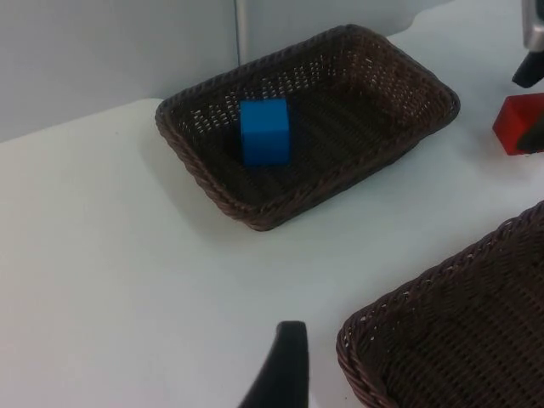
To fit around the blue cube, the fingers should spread two inches.
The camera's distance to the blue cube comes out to twenty-one inches.
